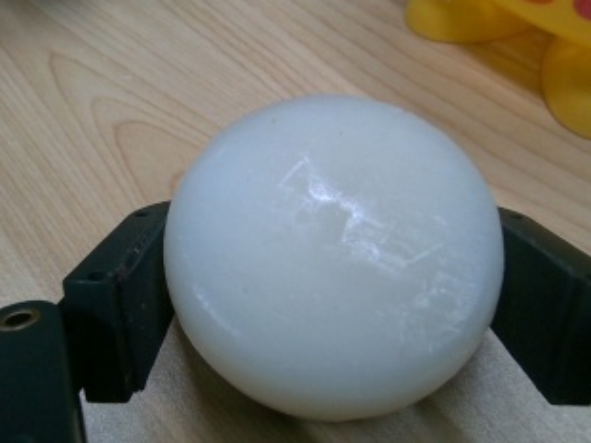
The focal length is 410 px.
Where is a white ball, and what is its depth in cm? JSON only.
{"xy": [335, 257], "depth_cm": 6.7}
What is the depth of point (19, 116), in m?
0.135
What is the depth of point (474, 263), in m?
0.069
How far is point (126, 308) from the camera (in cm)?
6.7
